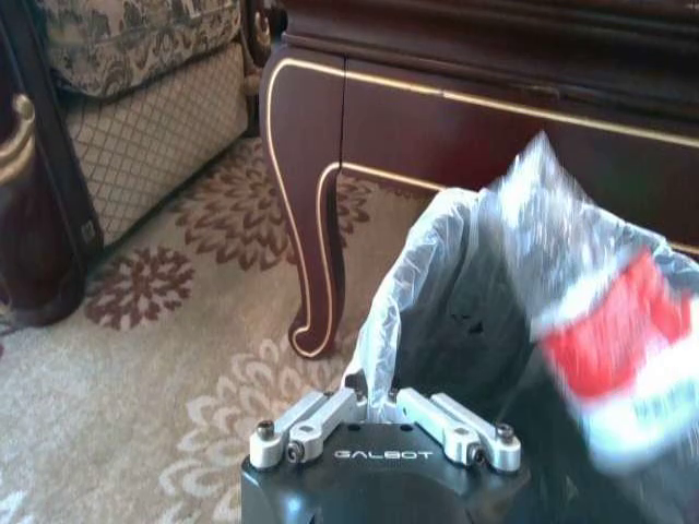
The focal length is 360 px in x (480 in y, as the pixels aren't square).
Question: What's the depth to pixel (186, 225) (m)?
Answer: It's about 0.95 m away.

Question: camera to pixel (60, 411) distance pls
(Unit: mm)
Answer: About 579 mm from the camera.

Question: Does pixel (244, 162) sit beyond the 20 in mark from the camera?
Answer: Yes.

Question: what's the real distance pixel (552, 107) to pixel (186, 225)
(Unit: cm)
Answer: Best guess: 87 cm.

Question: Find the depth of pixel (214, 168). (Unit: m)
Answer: The camera is 1.15 m from pixel (214, 168).

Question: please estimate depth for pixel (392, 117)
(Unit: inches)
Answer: It's 18 in away.

